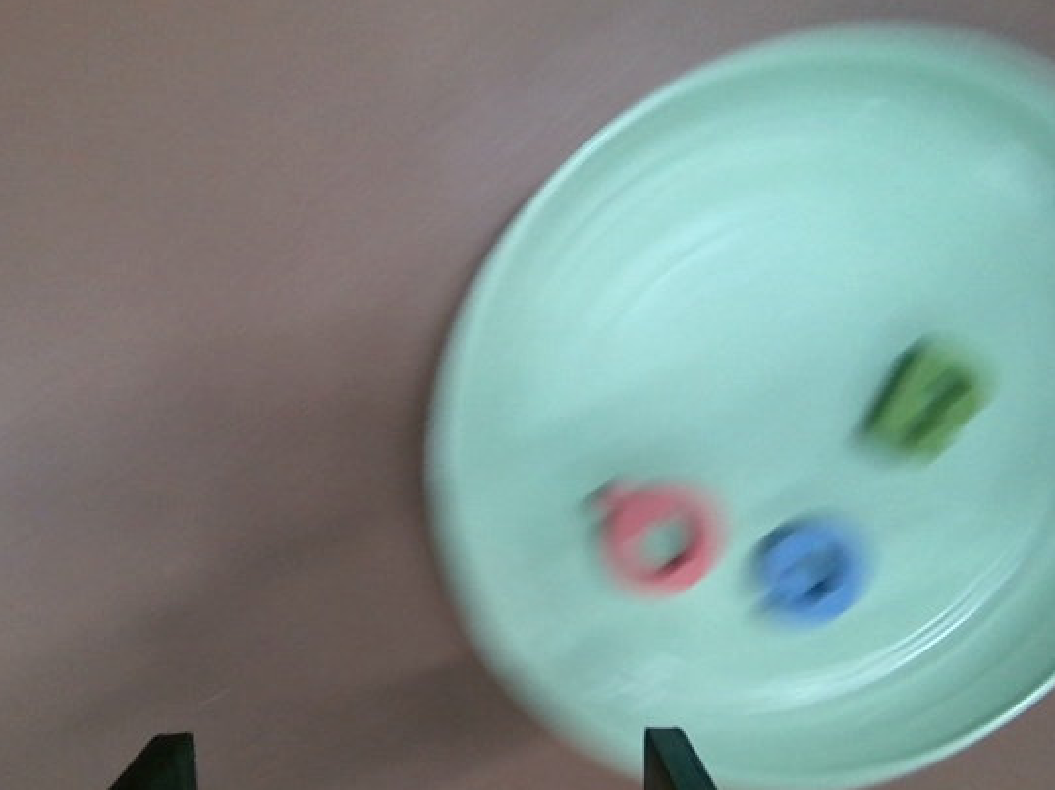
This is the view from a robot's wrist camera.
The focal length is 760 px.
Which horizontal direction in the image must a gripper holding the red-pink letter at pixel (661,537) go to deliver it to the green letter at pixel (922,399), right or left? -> right
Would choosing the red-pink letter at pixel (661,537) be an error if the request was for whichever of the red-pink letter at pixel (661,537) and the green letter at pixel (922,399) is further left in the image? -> no
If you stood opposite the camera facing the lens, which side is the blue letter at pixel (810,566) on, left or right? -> left
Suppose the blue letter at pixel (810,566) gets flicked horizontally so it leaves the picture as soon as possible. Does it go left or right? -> right
